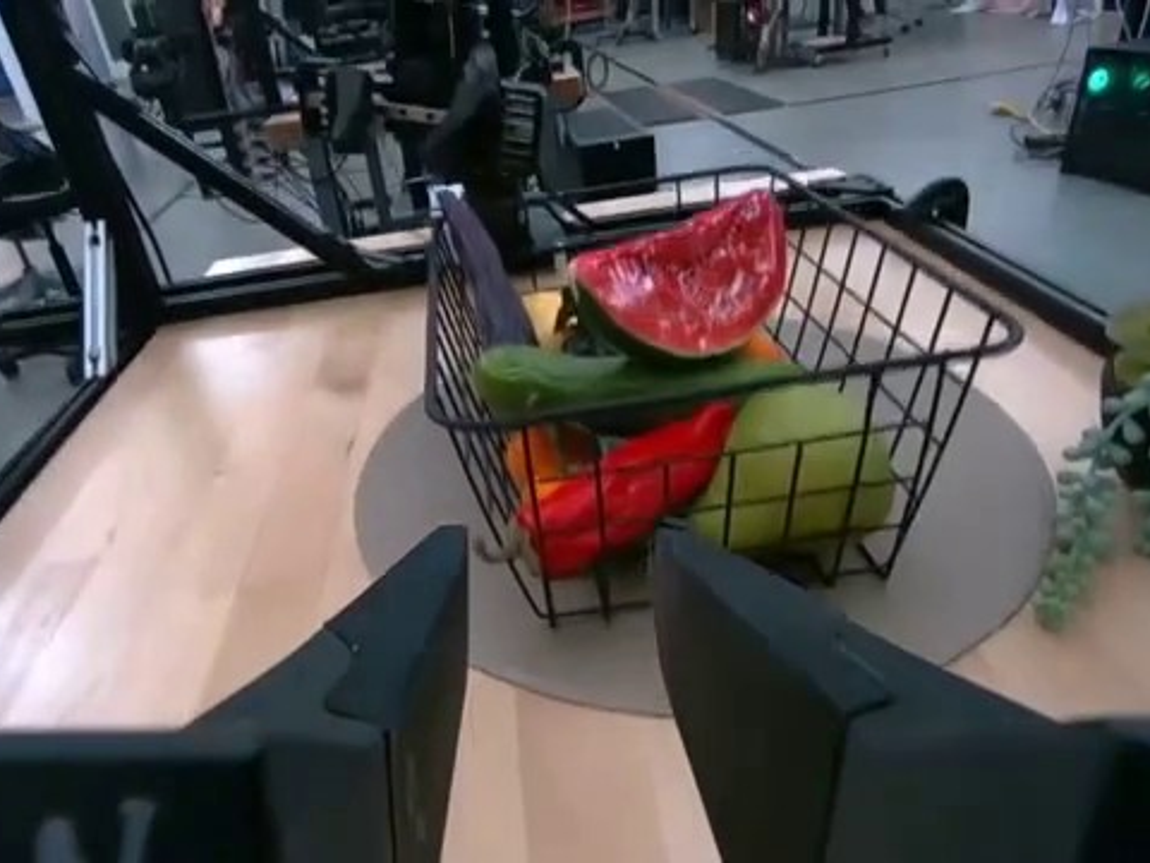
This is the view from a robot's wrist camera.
> Towing the dark eggplant and the green pear away from the lens together, is the green pear the trailing one?
yes
> In a y-up frame laid over the photo, is the y component of the offset vector from the dark eggplant toward the green pear positive or negative?
negative
> Which horizontal direction in the camera image points from the dark eggplant toward the green pear: left or right?
right
> In a Cartesian frame with y pointing up over the image, would subtracting the y of the dark eggplant from the y of the green pear give a negative or positive number?
negative
> If air were blown at the green pear from the outside inward toward the photo's middle, which way would the green pear be pushed, right or left?
left
